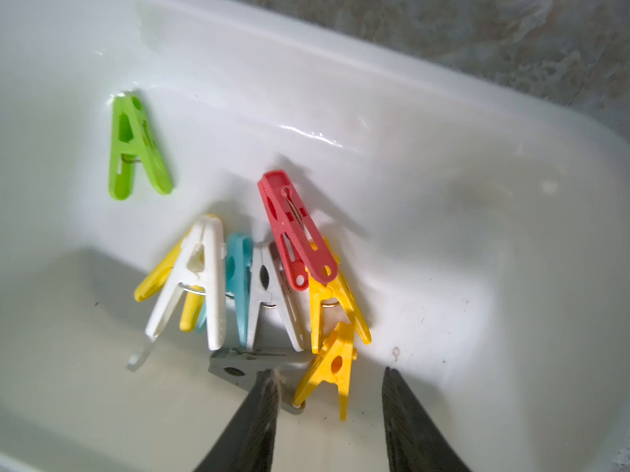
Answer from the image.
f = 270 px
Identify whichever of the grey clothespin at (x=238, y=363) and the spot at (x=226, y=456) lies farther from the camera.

That's the grey clothespin at (x=238, y=363).

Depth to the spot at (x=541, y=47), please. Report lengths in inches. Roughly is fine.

The spot at (x=541, y=47) sits about 5 inches away.

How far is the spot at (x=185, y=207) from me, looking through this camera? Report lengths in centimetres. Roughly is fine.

I'd say 15 centimetres.

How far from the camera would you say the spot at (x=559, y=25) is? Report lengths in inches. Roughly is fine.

About 5 inches from the camera.

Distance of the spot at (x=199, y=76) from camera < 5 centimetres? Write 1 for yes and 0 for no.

0

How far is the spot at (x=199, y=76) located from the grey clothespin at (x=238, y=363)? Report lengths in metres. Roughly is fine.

About 0.14 metres apart.

